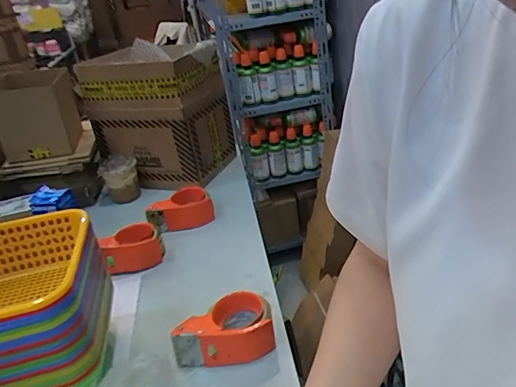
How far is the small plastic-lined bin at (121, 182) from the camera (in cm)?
115.8
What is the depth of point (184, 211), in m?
0.968
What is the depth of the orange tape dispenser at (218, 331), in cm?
65.7
